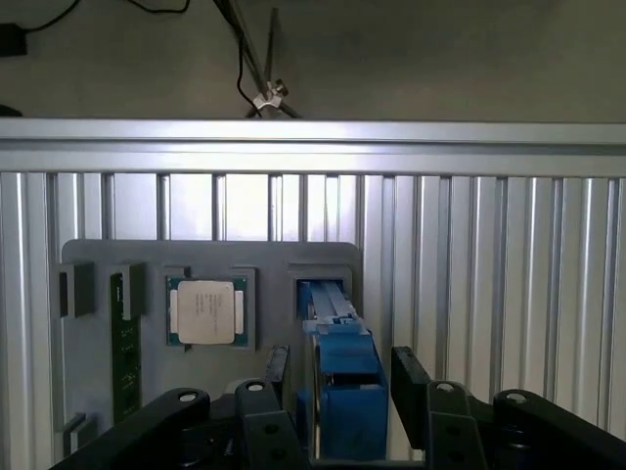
Query: The spot at pixel 591,17: how much farther than the processor at pixel 205,310? (Unit: inches) Format: JSON
Result: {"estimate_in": 32.7}
Query: What is the depth value of the spot at pixel 491,202? (Unit: inches) Format: JSON
Result: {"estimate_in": 10.6}
Query: Quick one: depth of the spot at pixel 149,70? (Unit: inches) Format: JSON
Result: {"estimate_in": 42.2}
Query: Tell me how far into the scene the spot at pixel 437,340 sits, measured from the camera. (Unit: inches) Format: JSON
Result: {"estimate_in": 10.7}
